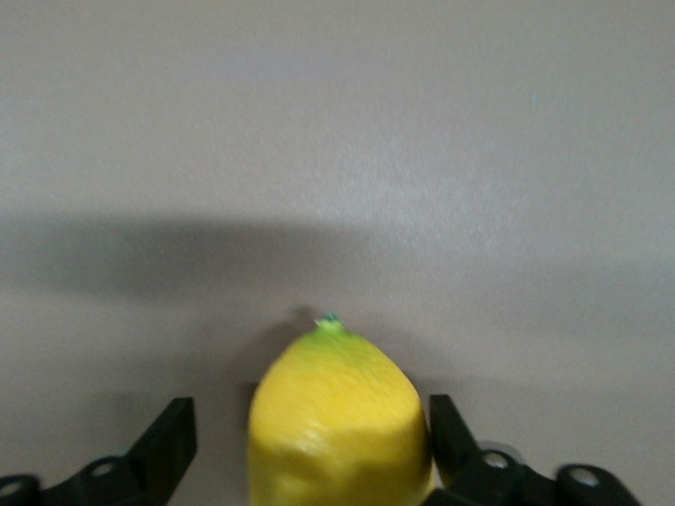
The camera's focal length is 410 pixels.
**How far away does the lemon at (x=338, y=423) sit from the point where this was shot?
(1) 118mm
(2) 230mm**
1

**how far left-right is the lemon at (x=338, y=423) relative to the hand**
right: 10mm

